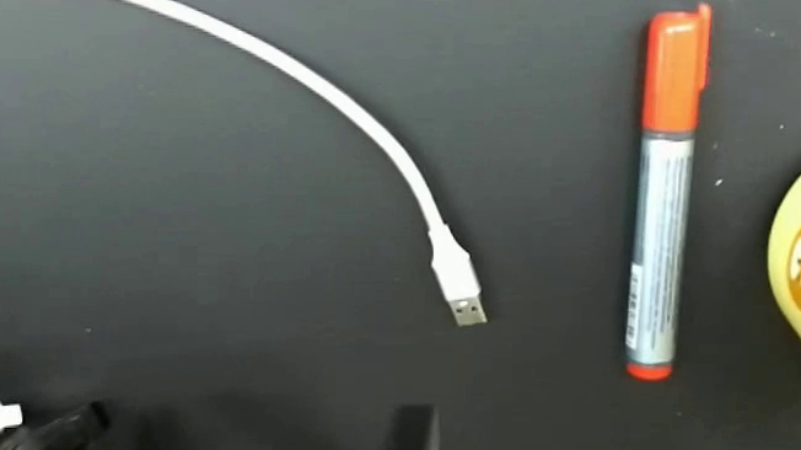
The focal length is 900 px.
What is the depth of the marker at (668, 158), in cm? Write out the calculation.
Actual size ≈ 13.4 cm
Edge pixels: (650, 381), (680, 12)
Apparent size = √((680 - 650)² + (381 - 12)²) = 370 px
Depth = focal length · actual size / apparent size = 900 · 13.4 / 370 = 32.6 cm
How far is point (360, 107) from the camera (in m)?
0.305
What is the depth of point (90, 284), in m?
0.328
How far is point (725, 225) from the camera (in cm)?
33.5
